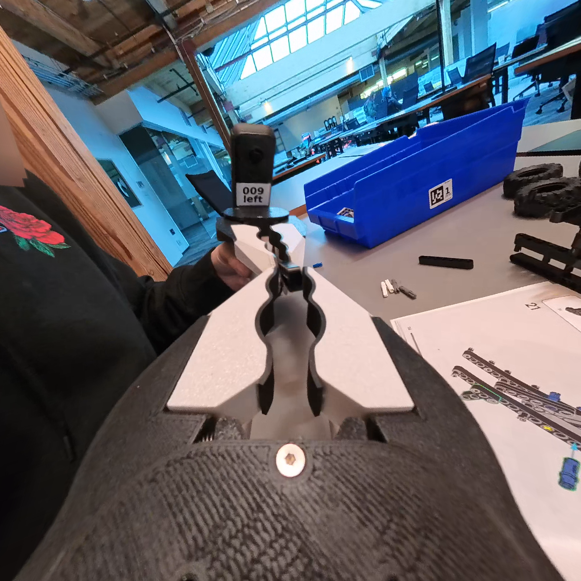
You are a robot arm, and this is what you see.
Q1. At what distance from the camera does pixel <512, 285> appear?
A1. 21.1 centimeters

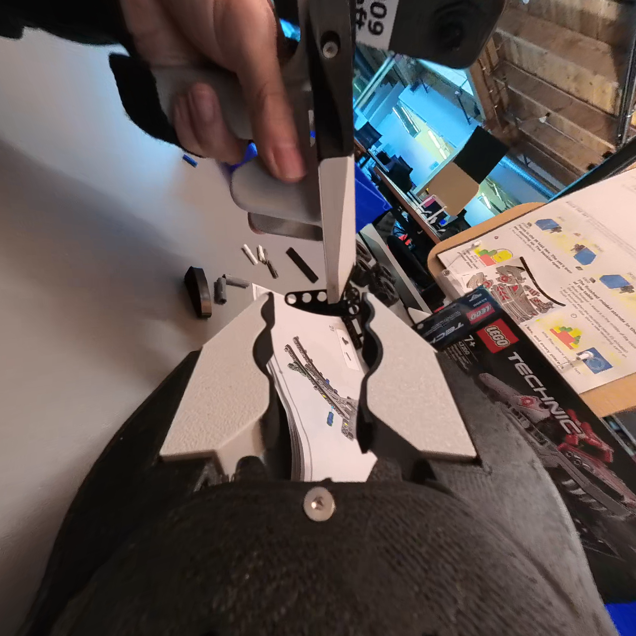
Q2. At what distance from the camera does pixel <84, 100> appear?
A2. 25.0 centimeters

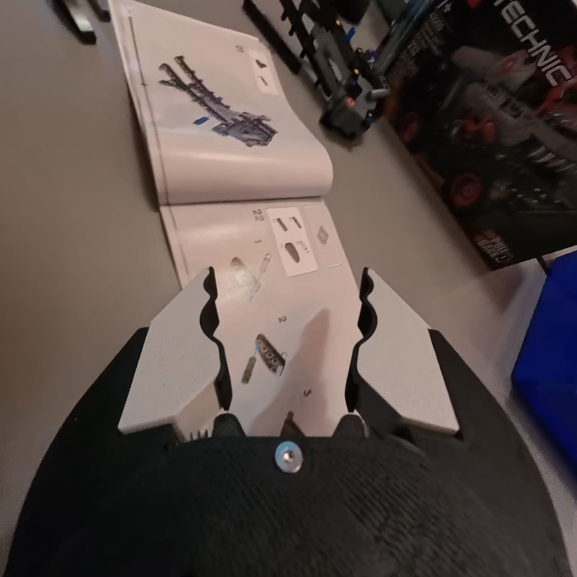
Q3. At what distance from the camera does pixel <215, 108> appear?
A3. 17.7 centimeters

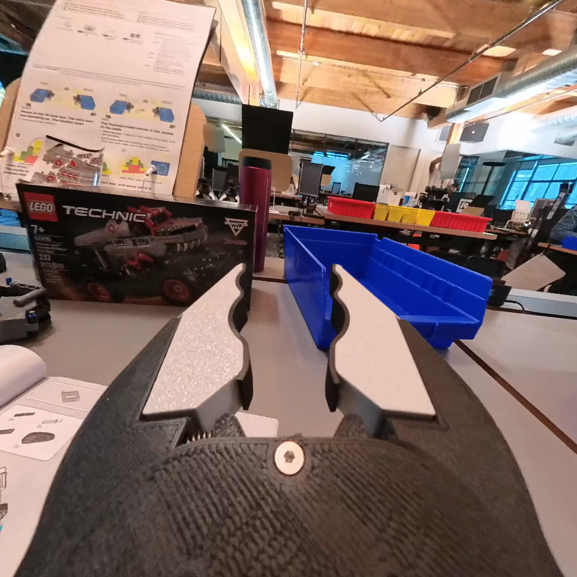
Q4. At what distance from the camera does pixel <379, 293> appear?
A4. 48.6 centimeters

